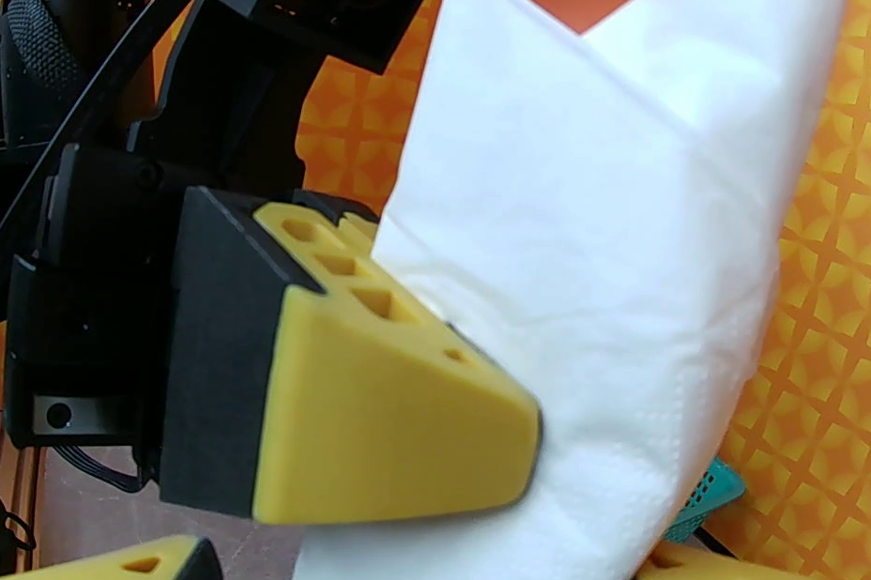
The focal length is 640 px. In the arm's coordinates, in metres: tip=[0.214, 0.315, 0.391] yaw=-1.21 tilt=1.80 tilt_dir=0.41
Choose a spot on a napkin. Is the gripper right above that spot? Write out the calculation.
Napkin: pixel (655, 273)
Going straight down, the gripper lands at: (405, 553)
Gap right in the picture: about 0.019 m
Gap up in the picture: about -0.008 m (as if seen from straight overhead; perspective puts the point's pixel above the landing spot)
Picture right, in the arm's axes = (cos(yaw), sin(yaw)) = (cos(-1.21), sin(-1.21)) = (0.353, -0.936)
Picture up, in the arm's axes = (-sin(yaw), cos(yaw)) = (0.936, 0.353)
Move = gap right * picture right + gap up * picture up = 0.019 * (0.353, -0.936) + (-0.008) * (0.936, 0.353) = (-0.001, -0.021) m
Target = tip + move = (0.214, 0.315) + (-0.001, -0.021) = (0.213, 0.294) m
Distance to move = sqrt((-0.001)^2 + (-0.021)^2) = 0.021 m
Lined up (within 0.02 m)? 0.021 >= 0.02, so no
